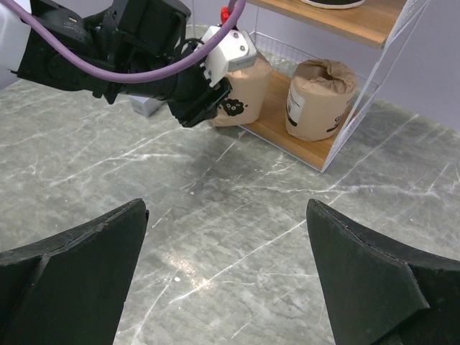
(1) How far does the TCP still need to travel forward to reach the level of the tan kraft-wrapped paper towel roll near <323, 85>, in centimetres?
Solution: 31.5
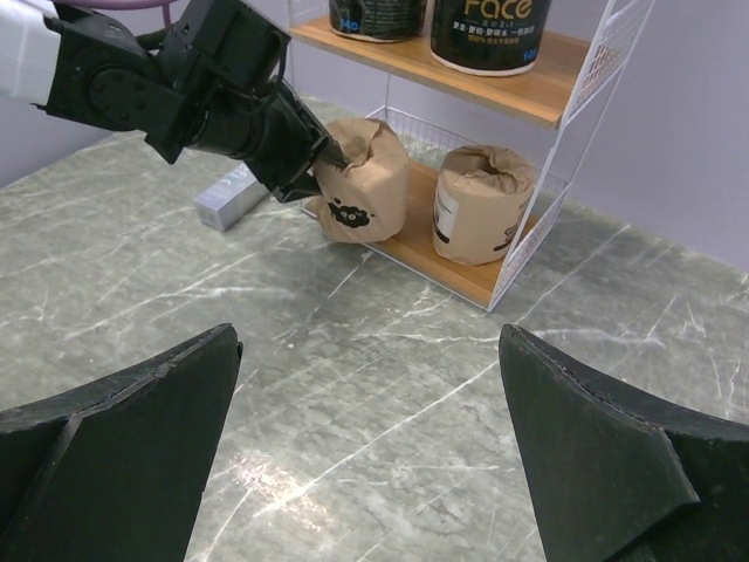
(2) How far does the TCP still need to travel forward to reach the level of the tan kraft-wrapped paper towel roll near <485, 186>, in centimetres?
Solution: 32.0
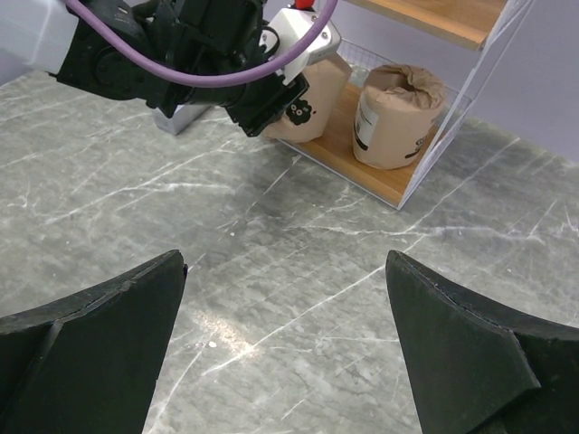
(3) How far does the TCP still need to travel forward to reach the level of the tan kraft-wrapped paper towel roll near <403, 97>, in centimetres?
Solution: 31.9
